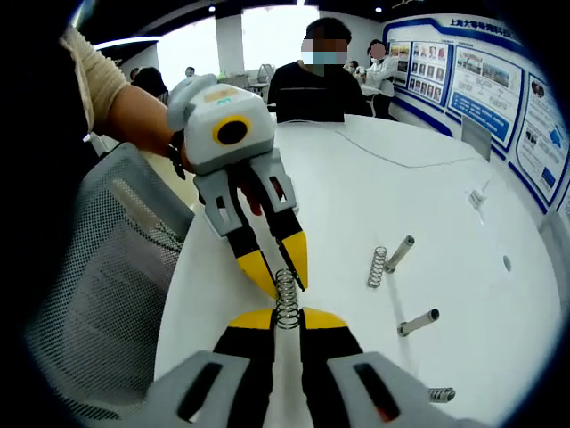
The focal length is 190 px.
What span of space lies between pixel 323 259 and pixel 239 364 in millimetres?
177

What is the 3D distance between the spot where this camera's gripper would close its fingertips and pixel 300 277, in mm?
27

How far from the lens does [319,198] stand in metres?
0.287

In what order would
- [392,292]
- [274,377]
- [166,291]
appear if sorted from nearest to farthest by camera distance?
[274,377] < [392,292] < [166,291]

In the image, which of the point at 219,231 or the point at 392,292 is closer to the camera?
the point at 219,231

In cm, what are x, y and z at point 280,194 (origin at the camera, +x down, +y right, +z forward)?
(-2.2, -0.7, 16.3)

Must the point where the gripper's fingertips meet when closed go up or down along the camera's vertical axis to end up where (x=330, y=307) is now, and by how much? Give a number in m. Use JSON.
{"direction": "down", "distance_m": 0.027}

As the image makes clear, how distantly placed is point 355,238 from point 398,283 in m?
0.082

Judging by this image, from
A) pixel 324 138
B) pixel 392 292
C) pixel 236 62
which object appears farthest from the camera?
pixel 236 62

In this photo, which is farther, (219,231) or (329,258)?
(329,258)

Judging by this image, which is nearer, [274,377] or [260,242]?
[274,377]

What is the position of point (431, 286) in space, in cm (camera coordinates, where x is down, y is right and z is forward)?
(8.4, 18.1, 17.6)

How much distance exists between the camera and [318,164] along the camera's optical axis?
1.172ft

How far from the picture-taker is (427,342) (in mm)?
130

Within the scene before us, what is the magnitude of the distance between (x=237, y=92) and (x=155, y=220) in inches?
9.29

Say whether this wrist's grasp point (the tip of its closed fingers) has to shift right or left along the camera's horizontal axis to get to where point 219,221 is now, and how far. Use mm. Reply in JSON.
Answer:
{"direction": "left", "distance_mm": 60}

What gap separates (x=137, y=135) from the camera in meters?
0.179

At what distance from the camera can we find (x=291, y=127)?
503 millimetres

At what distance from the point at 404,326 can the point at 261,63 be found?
480.5 cm

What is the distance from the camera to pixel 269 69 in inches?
79.56

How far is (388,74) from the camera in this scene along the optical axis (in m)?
1.544

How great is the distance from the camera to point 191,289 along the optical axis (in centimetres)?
18.8

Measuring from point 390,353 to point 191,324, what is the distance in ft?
0.685

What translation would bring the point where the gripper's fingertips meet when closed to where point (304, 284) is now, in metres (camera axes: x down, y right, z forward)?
(-0.009, 0.009, 0.021)

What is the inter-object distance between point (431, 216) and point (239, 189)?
337 millimetres

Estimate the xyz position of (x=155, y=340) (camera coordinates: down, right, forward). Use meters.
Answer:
(0.160, -0.177, 0.164)

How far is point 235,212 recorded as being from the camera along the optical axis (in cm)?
15.0
